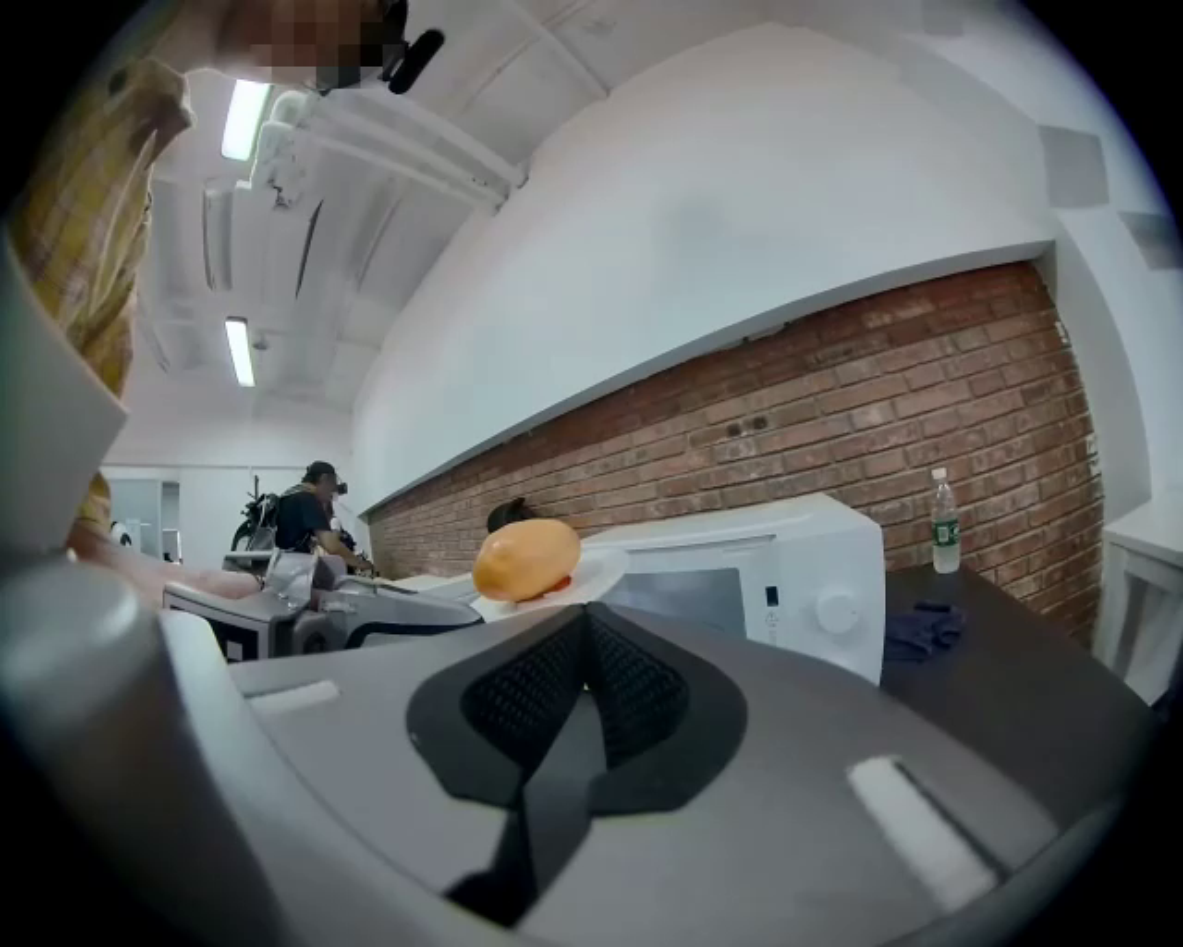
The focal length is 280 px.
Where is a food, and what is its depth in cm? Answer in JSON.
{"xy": [524, 561], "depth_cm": 20.6}
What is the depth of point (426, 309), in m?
1.718
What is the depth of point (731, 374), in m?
0.705
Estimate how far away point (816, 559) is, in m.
0.206
